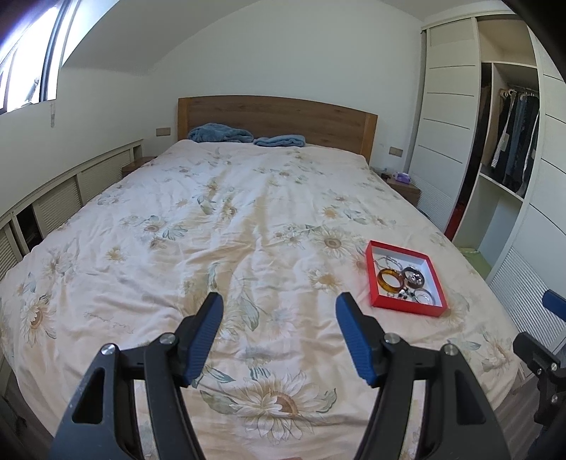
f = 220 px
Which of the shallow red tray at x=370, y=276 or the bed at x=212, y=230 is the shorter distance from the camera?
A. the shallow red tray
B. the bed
A
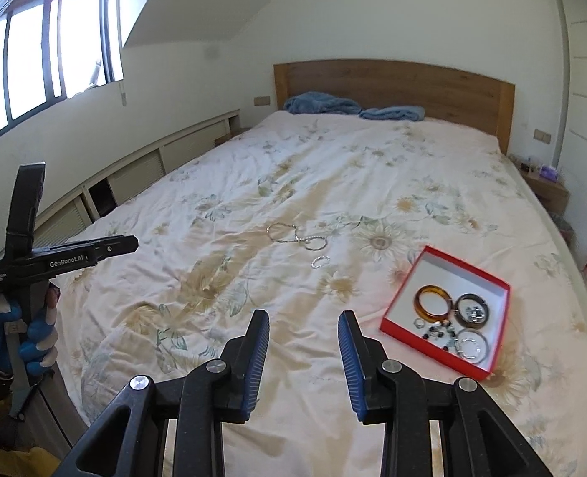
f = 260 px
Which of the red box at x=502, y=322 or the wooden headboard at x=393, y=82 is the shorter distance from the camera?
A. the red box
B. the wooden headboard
A
